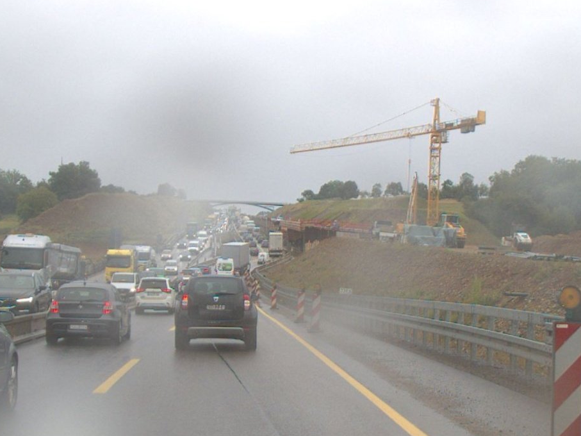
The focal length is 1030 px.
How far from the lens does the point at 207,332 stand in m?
21.7

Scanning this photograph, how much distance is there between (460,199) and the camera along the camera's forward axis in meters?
9.36

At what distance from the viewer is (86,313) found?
2274cm

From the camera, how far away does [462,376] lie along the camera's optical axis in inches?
366

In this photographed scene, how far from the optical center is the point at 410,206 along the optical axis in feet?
30.7

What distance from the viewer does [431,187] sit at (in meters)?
9.44

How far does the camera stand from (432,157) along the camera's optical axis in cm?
938

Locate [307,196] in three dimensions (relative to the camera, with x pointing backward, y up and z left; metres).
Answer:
(-41.39, 0.81, -0.67)

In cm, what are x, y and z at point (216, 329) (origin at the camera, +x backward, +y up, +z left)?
(-2157, -222, 156)

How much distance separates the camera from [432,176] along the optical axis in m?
9.30

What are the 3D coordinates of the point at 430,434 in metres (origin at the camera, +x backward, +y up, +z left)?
(-10.37, -2.08, -1.41)

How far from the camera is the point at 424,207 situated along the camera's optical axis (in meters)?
9.43
